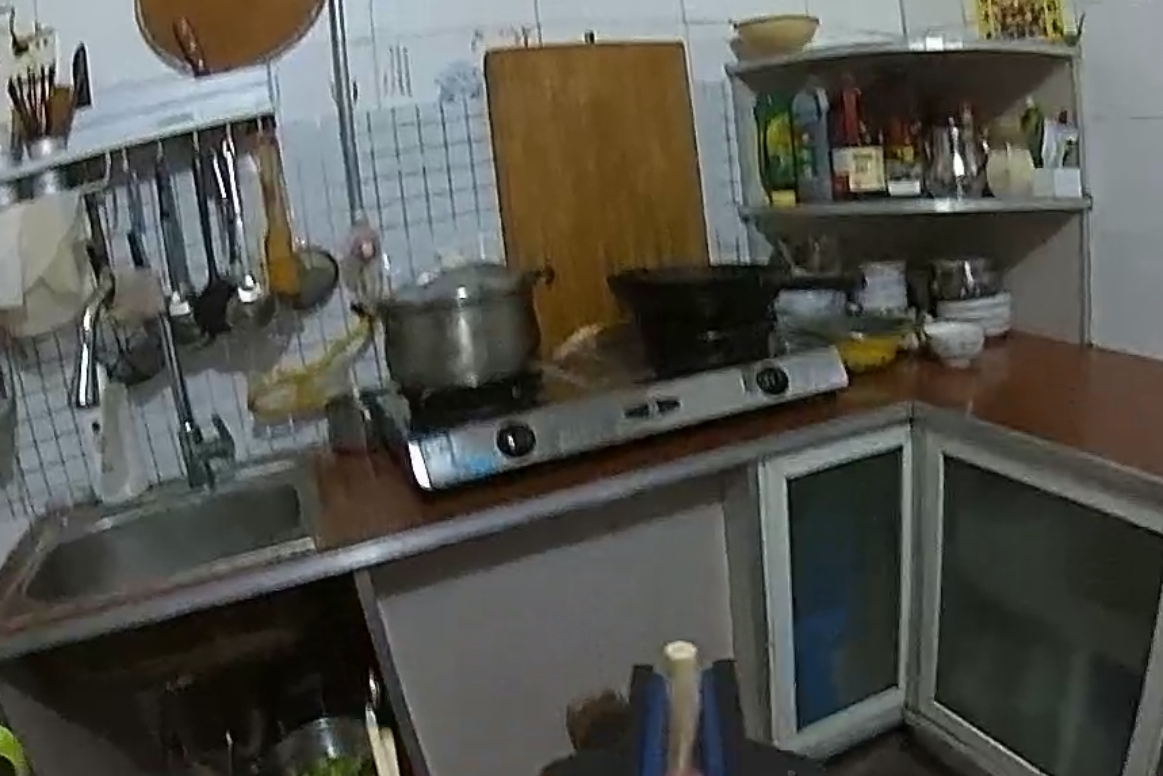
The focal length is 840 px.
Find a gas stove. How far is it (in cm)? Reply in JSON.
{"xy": [573, 406], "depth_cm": 117.2}
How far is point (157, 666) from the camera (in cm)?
97.0
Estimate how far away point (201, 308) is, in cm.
121.9
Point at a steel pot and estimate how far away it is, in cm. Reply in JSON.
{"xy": [459, 327], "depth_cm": 117.6}
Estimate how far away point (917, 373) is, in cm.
151.7
